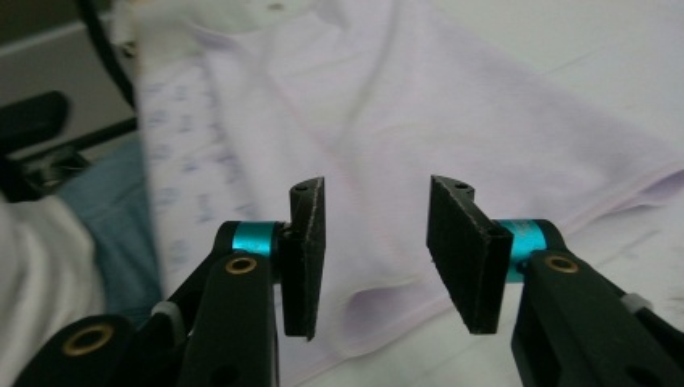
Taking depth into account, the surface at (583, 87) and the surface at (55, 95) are 57.1 cm apart.
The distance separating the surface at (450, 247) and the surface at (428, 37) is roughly 29.2 cm.
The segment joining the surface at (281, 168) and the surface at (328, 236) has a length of 6.9 cm.
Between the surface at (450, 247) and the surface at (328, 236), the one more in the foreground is the surface at (450, 247).
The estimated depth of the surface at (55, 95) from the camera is 44.0 cm.
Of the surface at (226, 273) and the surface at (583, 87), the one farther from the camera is the surface at (583, 87).
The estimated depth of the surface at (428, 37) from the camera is 32.8 cm.
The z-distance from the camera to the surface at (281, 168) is 24.9 cm.
